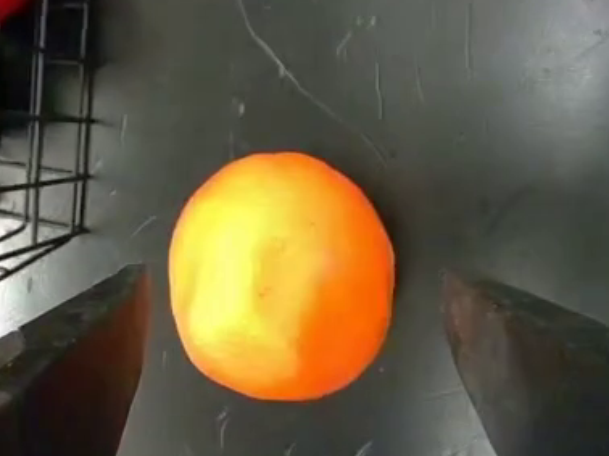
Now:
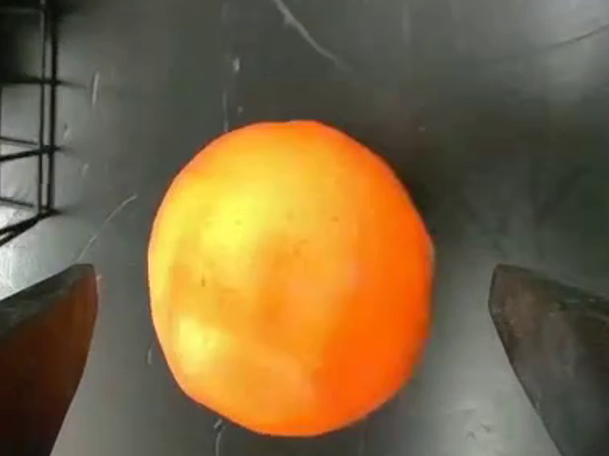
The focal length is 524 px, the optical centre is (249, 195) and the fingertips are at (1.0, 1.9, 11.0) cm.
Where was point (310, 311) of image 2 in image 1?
[294, 296]
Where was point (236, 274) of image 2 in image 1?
[236, 268]
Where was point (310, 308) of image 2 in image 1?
[294, 293]
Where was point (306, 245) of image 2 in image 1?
[290, 244]
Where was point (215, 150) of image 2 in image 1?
[220, 176]
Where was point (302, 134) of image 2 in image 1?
[289, 162]
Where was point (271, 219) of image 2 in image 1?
[263, 226]
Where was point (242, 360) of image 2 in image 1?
[241, 336]
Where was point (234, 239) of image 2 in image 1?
[235, 241]
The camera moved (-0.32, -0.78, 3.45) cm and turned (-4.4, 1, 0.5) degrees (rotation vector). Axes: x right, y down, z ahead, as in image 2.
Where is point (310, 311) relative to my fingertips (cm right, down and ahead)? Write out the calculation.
Same point in image 1: (294, 296)
Lens distortion: small
Corrected for the turn = (294, 296) rotated by (4.4, -1, -0.5) degrees = (285, 254)
Disparity in y = 254 - 311 = -57 px
Pixels from centre = 254 - 195 = 59 px
Depth = (focal length · move down - pixels from centre · move ahead) / disparity = (524 · (-0.78) - 59 · 3.45) / (-57) = (-408.72 - 203.55) / (-57) = -612.27 / (-57) = 10.7 cm
Right of the camera = (x - centre x) · depth / focal length = (310 - 249) · 10.7 / 524 = 1.2 cm
Down from the camera = (y - centre y) · depth / focal length = (311 - 195) · 10.7 / 524 = 2.4 cm
From the fingertips = (right, down, depth) - fingertips = (1.2, 2.4, 10.7) - (1.0, 1.9, 11.0) = (0.2, 0.5, -0.3) cm
Would closing now pinch that exact spot? yes
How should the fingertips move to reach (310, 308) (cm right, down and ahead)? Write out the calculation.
Same point in image 1: (294, 293)
Lens distortion: small
Corrected for the turn = (294, 293) rotated by (4.4, -1, -0.5) degrees = (285, 251)
Disparity in y = 251 - 308 = -57 px
Pixels from centre = 251 - 195 = 56 px
Depth = (focal length · move down - pixels from centre · move ahead) / disparity = (524 · (-0.78) - 56 · 3.45) / (-57) = (-408.72 - 193.2) / (-57) = -601.92 / (-57) = 10.6 cm
Right of the camera = (x - centre x) · depth / focal length = (310 - 249) · 10.6 / 524 = 1.2 cm
Down from the camera = (y - centre y) · depth / focal length = (308 - 195) · 10.6 / 524 = 2.3 cm
From the fingertips = (right, down, depth) - fingertips = (1.2, 2.3, 10.6) - (1.0, 1.9, 11.0) = (0.2, 0.4, -0.4) cm
Would closing now pinch that exact spot? yes
